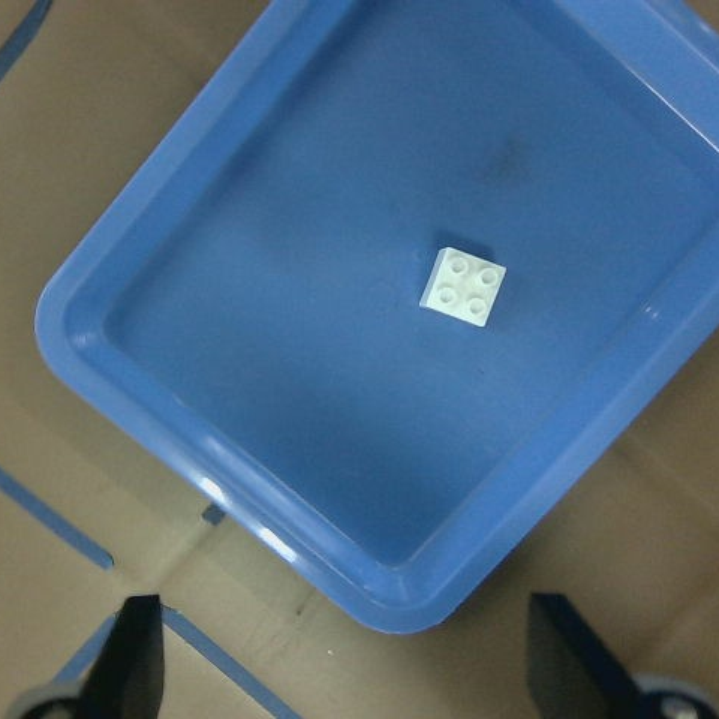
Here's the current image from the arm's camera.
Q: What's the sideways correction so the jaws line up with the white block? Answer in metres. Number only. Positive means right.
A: 0.070
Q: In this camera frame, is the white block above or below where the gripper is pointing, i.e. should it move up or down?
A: up
